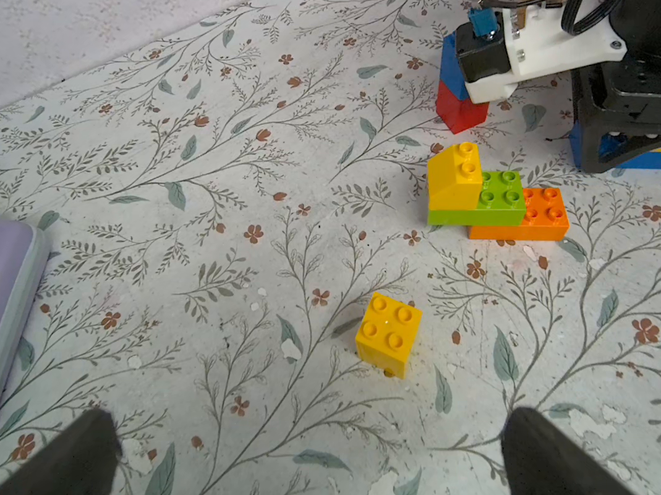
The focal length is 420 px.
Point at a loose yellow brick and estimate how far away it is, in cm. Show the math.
Pixel: (389, 331)
Edge pixels: (359, 326), (413, 344)
Span in the image = sqrt((413 - 359)^2 + (344 - 326)^2) = 57 px
Physical span ≈ 3.2 cm
Distance = focal length * physical span / span in the image = 420 * 3.2 / 57 = 23.6 cm
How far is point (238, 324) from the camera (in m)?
0.305
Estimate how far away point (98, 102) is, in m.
0.471
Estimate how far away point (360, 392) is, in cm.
26.7
